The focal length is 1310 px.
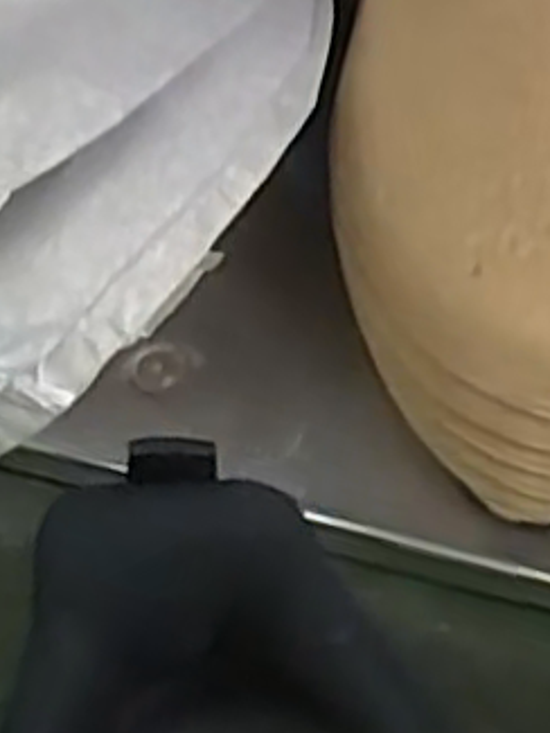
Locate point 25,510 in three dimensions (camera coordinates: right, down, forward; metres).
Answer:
(-0.068, 0.039, 0.376)

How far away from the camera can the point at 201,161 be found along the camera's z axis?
31.5 cm

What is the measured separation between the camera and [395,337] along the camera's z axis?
1.045ft

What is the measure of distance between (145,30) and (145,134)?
0.03 m

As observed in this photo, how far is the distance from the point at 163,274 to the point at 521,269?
0.08 meters

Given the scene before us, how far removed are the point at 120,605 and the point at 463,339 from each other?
109mm

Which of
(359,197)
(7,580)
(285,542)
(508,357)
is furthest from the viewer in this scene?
(7,580)

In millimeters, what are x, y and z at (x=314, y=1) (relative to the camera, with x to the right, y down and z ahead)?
(11, -104, 367)

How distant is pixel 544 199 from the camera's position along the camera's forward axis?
0.974 ft

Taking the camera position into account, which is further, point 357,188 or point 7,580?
point 7,580

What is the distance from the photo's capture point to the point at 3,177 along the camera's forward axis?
0.29 metres

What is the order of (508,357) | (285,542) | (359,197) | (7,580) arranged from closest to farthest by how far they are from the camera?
(285,542), (508,357), (359,197), (7,580)

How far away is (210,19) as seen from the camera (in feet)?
1.06

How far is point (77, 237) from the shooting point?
30.5cm

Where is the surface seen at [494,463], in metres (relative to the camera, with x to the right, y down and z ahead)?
(0.053, 0.023, 0.314)

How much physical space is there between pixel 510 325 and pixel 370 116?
77 millimetres

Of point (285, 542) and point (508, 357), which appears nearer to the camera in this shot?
point (285, 542)

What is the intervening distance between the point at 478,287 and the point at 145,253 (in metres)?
0.08

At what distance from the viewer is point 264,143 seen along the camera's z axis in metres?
0.32

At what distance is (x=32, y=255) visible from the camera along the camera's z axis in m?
0.30

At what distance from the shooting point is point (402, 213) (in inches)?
12.30

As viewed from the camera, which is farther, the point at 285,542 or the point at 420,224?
the point at 420,224
